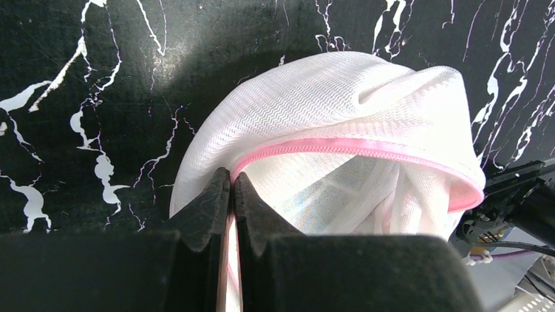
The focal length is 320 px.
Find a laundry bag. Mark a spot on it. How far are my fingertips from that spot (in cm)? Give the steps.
Where the fingertips would meet: at (231, 175), depth ~ 14.9 cm
Laundry bag: at (341, 130), depth ~ 11.3 cm
Ahead = object depth - fingertip depth = 11.3 - 14.9 = -3.6 cm
Right of the fingertips ~ 3.9 cm
Down from the fingertips ~ -2.0 cm
Distance = sqrt(ahead**2 + right**2 + down**2) = sqrt((-3.6)**2 + 3.9**2 + (-2.0)**2) = 5.7 cm
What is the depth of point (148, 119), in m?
0.150
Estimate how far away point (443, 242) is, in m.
0.034
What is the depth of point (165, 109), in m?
0.152
